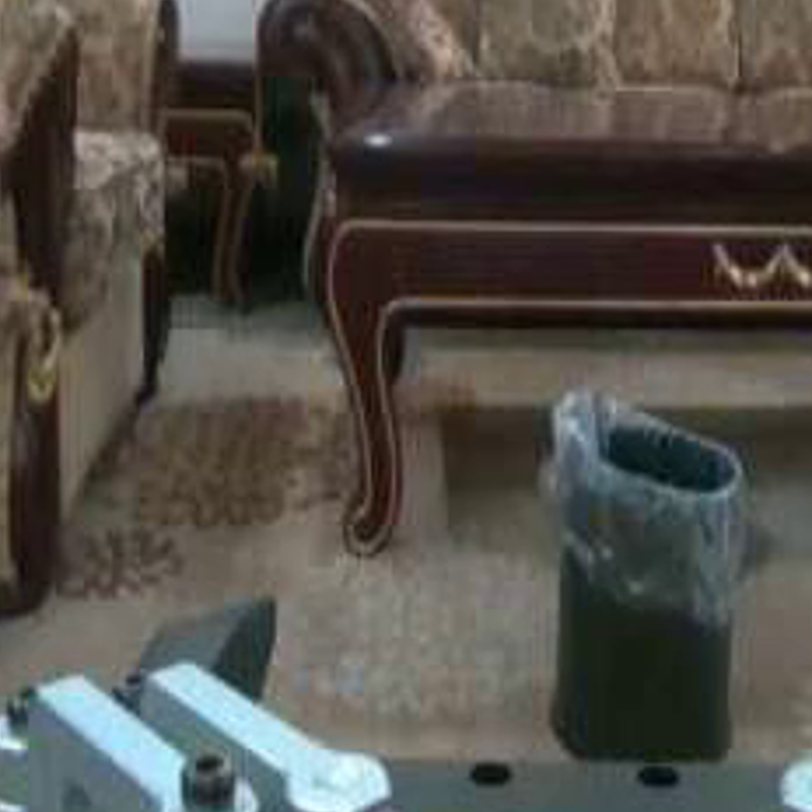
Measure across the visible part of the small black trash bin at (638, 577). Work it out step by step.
Physical size ≈ 21.0 cm
Edges: (558, 577), (740, 577)
Apparent size = 740 - 558 = 182 px
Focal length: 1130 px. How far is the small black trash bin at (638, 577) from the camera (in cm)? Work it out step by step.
Distance from the camera = focal length · physical size / apparent size = 1130 · 21.0 / 182 = 130.4 cm
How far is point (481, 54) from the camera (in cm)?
327.6
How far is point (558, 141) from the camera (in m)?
1.743
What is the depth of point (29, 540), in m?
1.564
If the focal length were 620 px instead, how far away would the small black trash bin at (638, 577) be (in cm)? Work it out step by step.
Distance from the camera = focal length · physical size / apparent size = 620 · 21.0 / 182 = 71.5 cm
